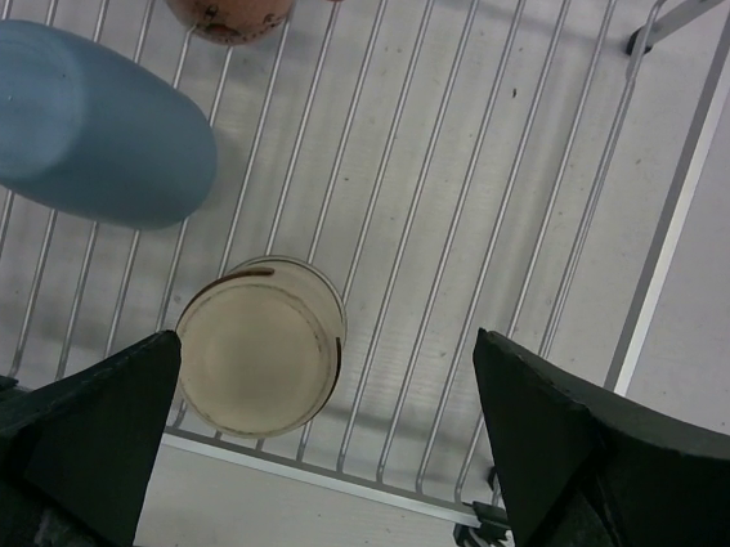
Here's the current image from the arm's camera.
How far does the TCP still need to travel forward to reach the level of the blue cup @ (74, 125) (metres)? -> Ignoring sideways offset, the blue cup @ (74, 125) is ahead of the fingertips along the gripper's pointing direction by 0.068 metres.
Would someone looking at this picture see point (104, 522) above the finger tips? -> No.
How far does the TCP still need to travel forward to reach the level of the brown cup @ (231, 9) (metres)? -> Ignoring sideways offset, the brown cup @ (231, 9) is ahead of the fingertips along the gripper's pointing direction by 0.165 metres.
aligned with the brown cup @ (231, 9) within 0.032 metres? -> no
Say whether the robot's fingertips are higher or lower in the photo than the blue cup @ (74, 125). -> The robot's fingertips are lower in the photo.
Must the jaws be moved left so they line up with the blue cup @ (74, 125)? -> yes
